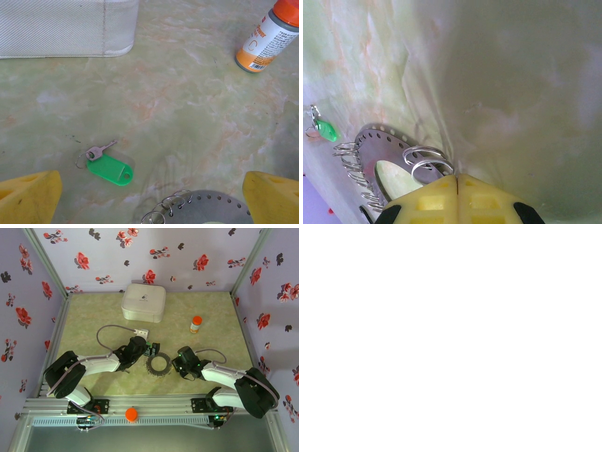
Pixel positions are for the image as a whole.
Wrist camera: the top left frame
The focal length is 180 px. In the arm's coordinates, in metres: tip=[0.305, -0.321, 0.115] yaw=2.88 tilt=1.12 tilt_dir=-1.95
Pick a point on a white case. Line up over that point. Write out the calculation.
White case: pixel (61, 28)
Spot straight below the gripper: (128, 199)
Error right in the image: about -0.099 m
Error up in the image: about 0.167 m
Image right, in the arm's axes = (cos(yaw), sin(yaw)) = (cos(2.88), sin(2.88)) = (-0.966, 0.259)
Image up, in the arm's axes = (-sin(yaw), cos(yaw)) = (-0.259, -0.966)
Move = error right * image right + error up * image up = -0.099 * (-0.966, 0.259) + 0.167 * (-0.259, -0.966) = (0.052, -0.187) m
Goal = tip + move = (0.305, -0.321) + (0.052, -0.187) = (0.357, -0.508) m
Distance to move = sqrt(0.052^2 + (-0.187)^2) = 0.194 m
Lined up to begin with (within 0.02 m)? 0.194 >= 0.02, so no
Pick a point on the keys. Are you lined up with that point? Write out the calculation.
Keys: pixel (106, 161)
Spot straight below the gripper: (128, 199)
Error right in the image: about -0.026 m
Error up in the image: about 0.034 m
Image right, in the arm's axes = (cos(yaw), sin(yaw)) = (cos(2.88), sin(2.88)) = (-0.966, 0.259)
Image up, in the arm's axes = (-sin(yaw), cos(yaw)) = (-0.259, -0.966)
Move = error right * image right + error up * image up = -0.026 * (-0.966, 0.259) + 0.034 * (-0.259, -0.966) = (0.016, -0.040) m
Goal = tip + move = (0.305, -0.321) + (0.016, -0.040) = (0.321, -0.361) m
Distance to move = sqrt(0.016^2 + (-0.040)^2) = 0.043 m
Lined up (within 0.02 m)? 0.043 >= 0.02, so no
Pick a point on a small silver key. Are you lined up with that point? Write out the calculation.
Small silver key: pixel (100, 150)
Spot straight below the gripper: (128, 199)
Error right in the image: about -0.033 m
Error up in the image: about 0.044 m
Image right, in the arm's axes = (cos(yaw), sin(yaw)) = (cos(2.88), sin(2.88)) = (-0.966, 0.259)
Image up, in the arm's axes = (-sin(yaw), cos(yaw)) = (-0.259, -0.966)
Move = error right * image right + error up * image up = -0.033 * (-0.966, 0.259) + 0.044 * (-0.259, -0.966) = (0.020, -0.051) m
Goal = tip + move = (0.305, -0.321) + (0.020, -0.051) = (0.325, -0.372) m
Distance to move = sqrt(0.020^2 + (-0.051)^2) = 0.055 m
Lined up (within 0.02 m)? 0.055 >= 0.02, so no
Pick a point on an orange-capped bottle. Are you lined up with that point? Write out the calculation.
Orange-capped bottle: pixel (264, 42)
Spot straight below the gripper: (128, 199)
Error right in the image: about 0.177 m
Error up in the image: about 0.211 m
Image right, in the arm's axes = (cos(yaw), sin(yaw)) = (cos(2.88), sin(2.88)) = (-0.966, 0.259)
Image up, in the arm's axes = (-sin(yaw), cos(yaw)) = (-0.259, -0.966)
Move = error right * image right + error up * image up = 0.177 * (-0.966, 0.259) + 0.211 * (-0.259, -0.966) = (-0.226, -0.158) m
Goal = tip + move = (0.305, -0.321) + (-0.226, -0.158) = (0.079, -0.479) m
Distance to move = sqrt((-0.226)^2 + (-0.158)^2) = 0.276 m
Lined up (within 0.02 m)? 0.276 >= 0.02, so no
